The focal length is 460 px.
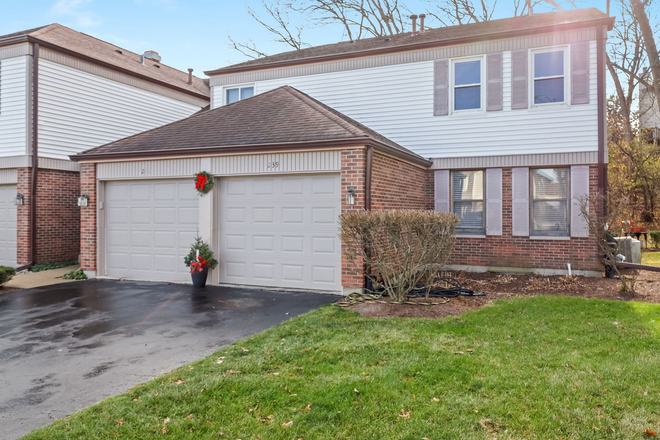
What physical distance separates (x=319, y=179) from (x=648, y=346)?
599cm

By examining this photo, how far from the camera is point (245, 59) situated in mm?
23766

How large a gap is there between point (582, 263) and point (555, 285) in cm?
198

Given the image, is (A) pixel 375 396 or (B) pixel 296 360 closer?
(A) pixel 375 396

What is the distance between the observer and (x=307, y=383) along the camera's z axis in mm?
4287

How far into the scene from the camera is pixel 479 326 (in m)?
6.31

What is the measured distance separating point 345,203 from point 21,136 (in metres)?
9.62

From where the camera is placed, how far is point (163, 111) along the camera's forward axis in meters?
17.1

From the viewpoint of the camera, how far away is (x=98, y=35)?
16855mm

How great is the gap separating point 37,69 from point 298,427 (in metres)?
13.1

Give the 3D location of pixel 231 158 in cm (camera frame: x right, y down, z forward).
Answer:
(-211, -131, 985)

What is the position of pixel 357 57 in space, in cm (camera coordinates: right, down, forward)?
(78, -458, 1296)

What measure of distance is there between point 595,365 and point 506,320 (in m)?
1.88

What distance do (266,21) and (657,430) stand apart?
79.7 ft

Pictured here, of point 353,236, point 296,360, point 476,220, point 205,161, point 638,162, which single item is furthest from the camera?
point 638,162

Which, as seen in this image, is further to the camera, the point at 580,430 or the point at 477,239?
the point at 477,239

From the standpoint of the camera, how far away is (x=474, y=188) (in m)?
11.9

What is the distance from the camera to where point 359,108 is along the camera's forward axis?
42.8ft

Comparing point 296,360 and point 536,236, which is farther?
point 536,236

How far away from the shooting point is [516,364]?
4780mm

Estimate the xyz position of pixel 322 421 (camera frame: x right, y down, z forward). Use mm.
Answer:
(-57, 1567, 3601)

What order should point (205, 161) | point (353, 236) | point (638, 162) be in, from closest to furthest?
point (353, 236), point (205, 161), point (638, 162)

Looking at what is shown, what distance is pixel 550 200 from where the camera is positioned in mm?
11186
